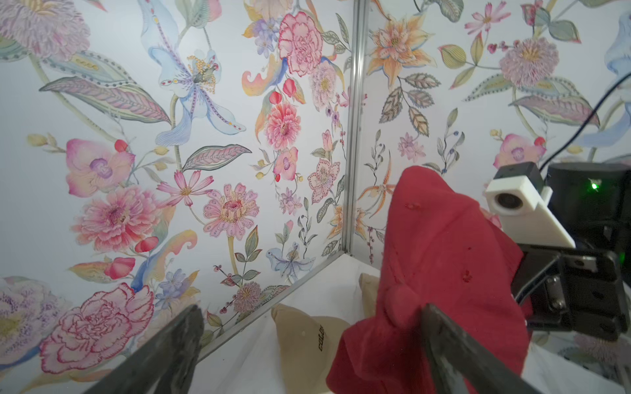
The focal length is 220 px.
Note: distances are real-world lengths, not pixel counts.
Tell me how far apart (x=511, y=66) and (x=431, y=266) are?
67.5cm

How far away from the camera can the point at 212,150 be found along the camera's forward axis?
1.612 feet

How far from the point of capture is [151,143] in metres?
0.406

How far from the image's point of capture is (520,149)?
555 millimetres

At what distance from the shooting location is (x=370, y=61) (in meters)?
0.767

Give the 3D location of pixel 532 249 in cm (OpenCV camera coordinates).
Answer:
(22.3, 5.4, 22.3)

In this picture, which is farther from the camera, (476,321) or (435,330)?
(476,321)

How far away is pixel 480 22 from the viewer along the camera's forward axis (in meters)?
0.555

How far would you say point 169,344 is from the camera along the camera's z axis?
0.074m

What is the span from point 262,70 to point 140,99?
270 mm

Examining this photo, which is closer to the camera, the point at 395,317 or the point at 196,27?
the point at 395,317

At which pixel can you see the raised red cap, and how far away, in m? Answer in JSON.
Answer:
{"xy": [444, 266], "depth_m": 0.120}

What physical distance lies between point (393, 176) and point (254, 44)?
1.881ft

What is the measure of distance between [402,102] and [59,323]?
921mm

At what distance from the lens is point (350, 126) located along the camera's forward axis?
84.3cm

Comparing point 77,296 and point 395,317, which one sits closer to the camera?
point 395,317

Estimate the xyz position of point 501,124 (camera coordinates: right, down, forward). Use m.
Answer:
(0.487, -0.163, 0.570)

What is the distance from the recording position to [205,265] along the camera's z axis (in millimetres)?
526
